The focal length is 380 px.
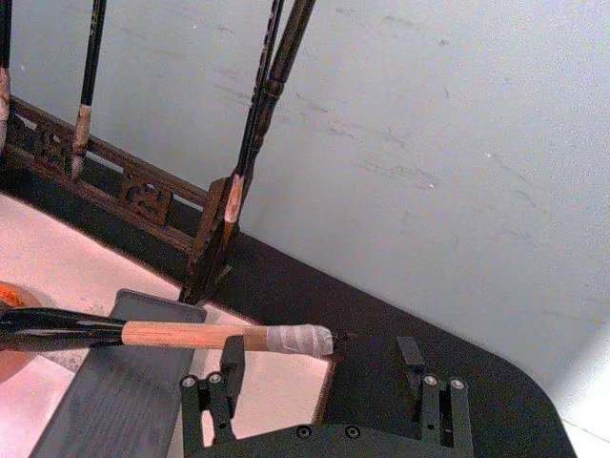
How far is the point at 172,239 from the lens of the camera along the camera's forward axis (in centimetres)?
32.3

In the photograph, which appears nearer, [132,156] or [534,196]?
[132,156]

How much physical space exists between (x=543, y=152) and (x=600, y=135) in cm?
4.8

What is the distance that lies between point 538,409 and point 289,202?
0.36 meters

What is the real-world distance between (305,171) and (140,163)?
7.59 inches

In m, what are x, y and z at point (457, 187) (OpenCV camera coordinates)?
(0.168, -0.045, 0.405)

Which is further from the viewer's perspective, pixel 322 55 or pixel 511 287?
pixel 511 287

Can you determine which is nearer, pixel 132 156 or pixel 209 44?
pixel 132 156

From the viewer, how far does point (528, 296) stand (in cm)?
42.6

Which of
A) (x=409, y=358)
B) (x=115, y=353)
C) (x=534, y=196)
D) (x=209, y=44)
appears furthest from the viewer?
(x=209, y=44)

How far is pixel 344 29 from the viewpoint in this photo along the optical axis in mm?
380

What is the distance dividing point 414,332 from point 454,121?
9.30 inches

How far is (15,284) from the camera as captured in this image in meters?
0.30

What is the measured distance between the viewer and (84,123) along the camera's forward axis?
11.75 inches

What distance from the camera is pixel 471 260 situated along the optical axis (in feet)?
1.41

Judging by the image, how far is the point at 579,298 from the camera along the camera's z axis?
41.1 centimetres

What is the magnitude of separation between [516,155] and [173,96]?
39.3cm

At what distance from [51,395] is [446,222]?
387mm

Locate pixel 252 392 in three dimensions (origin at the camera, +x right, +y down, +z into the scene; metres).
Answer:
(-0.038, 0.124, 0.283)

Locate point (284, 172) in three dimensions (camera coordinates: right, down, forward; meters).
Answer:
(-0.022, -0.069, 0.452)

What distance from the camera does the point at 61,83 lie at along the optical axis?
0.49m

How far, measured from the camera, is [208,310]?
1.117 feet

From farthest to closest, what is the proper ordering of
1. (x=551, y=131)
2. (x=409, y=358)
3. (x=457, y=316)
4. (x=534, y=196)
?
(x=457, y=316), (x=534, y=196), (x=551, y=131), (x=409, y=358)
